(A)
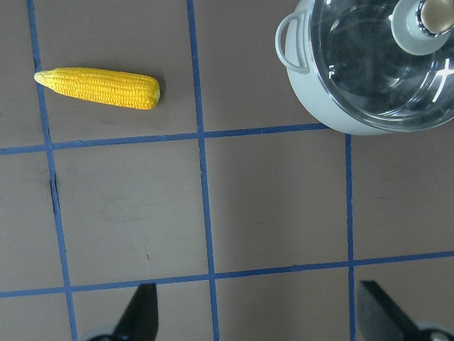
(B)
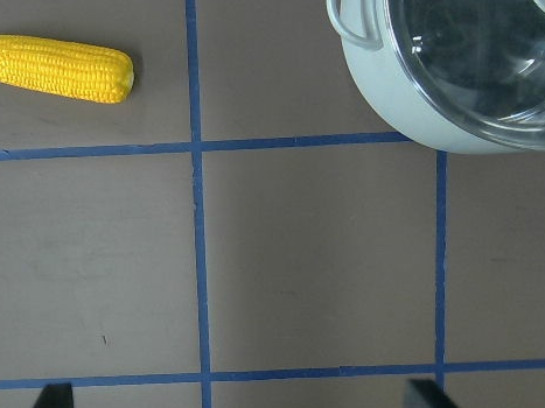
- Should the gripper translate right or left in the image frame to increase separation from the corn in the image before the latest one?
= right
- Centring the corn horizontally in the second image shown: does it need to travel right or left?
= right
